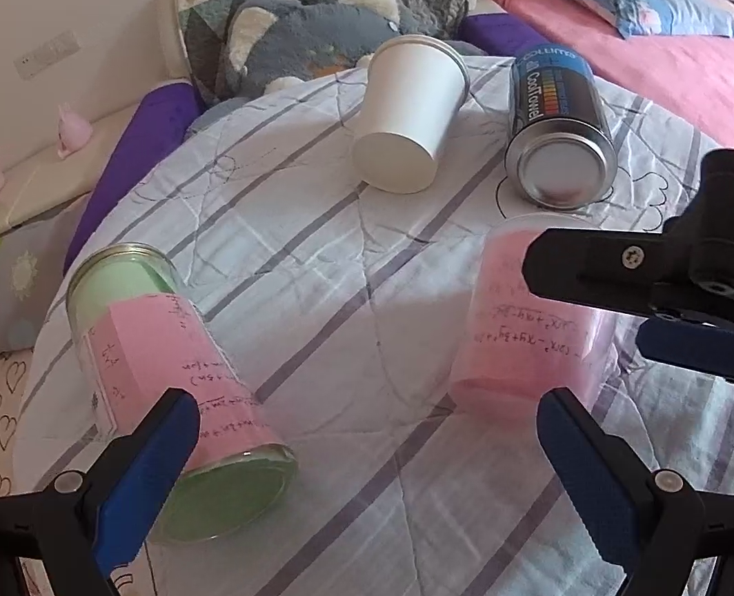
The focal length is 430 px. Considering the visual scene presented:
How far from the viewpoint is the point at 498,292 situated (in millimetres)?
146

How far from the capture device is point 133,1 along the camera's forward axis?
0.822 m

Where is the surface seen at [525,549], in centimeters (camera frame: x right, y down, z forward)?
(6.1, 9.9, 13.6)

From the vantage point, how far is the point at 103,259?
0.184 m

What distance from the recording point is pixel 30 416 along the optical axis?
20.4cm

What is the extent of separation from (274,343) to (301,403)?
0.123 feet

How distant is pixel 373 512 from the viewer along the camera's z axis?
157 millimetres

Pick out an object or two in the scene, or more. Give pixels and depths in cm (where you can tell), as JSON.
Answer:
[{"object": "glass jar", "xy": [182, 383]}, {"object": "white paper cup", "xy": [410, 114], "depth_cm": 22.9}, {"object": "blue-black can", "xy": [558, 128], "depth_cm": 19.1}, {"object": "grey plush toy", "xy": [306, 32], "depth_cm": 71.8}, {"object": "pink bed", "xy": [720, 80]}]

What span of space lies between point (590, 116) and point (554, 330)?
5.34 inches

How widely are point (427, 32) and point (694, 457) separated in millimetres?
939

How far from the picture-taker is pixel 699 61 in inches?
23.11

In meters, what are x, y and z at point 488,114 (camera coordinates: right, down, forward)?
(0.094, -0.139, 0.295)

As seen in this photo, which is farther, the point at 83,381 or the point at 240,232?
the point at 240,232

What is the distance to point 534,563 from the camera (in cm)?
13.2

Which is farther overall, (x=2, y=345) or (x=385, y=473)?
(x=2, y=345)

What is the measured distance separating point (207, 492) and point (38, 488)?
0.491 feet

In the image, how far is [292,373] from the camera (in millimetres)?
200

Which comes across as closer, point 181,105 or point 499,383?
point 499,383
